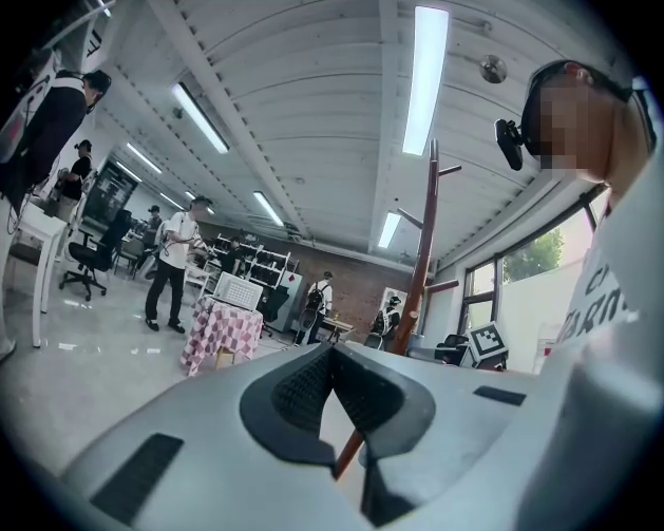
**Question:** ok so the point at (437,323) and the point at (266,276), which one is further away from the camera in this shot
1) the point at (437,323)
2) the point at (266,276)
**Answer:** 2)

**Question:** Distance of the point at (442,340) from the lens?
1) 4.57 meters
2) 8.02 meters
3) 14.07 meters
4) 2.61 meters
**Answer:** 4)

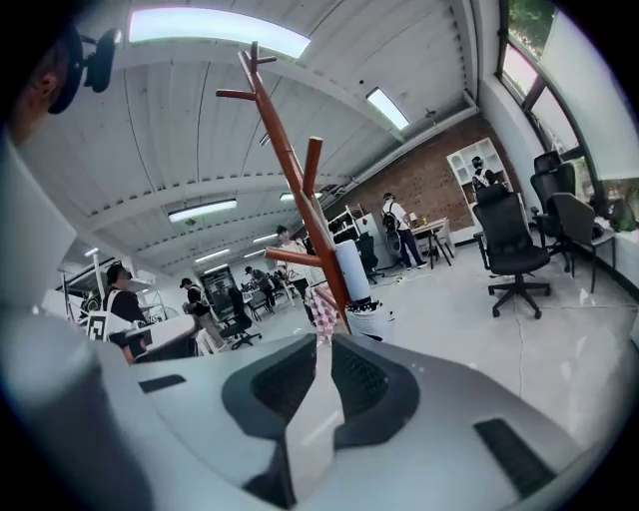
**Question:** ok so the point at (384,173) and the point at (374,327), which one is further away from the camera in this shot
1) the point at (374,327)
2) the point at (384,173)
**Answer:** 2)

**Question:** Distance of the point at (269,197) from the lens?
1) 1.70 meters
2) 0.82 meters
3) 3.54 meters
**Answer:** 3)

